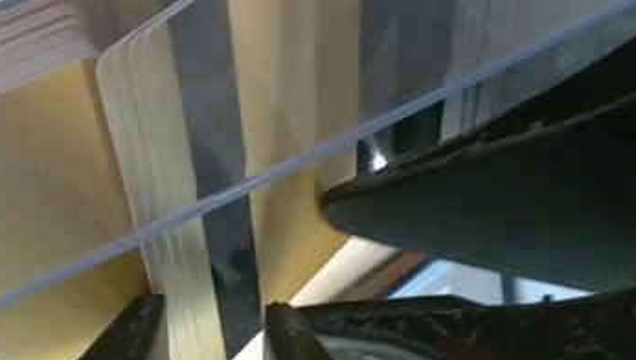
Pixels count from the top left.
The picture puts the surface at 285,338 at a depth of 12.1 cm.
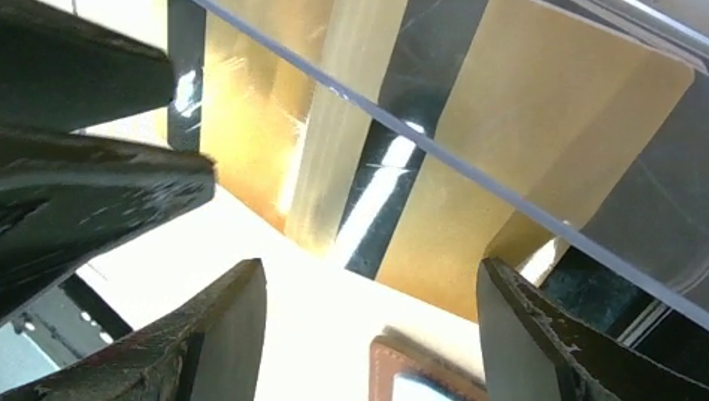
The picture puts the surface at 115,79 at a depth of 13.3 cm.
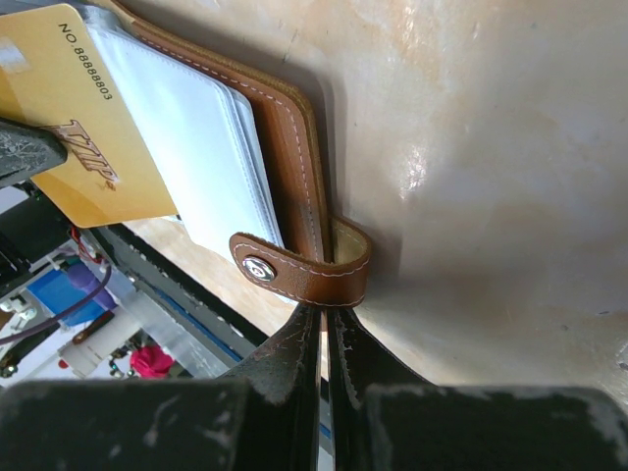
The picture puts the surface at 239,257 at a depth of 11.7 cm.
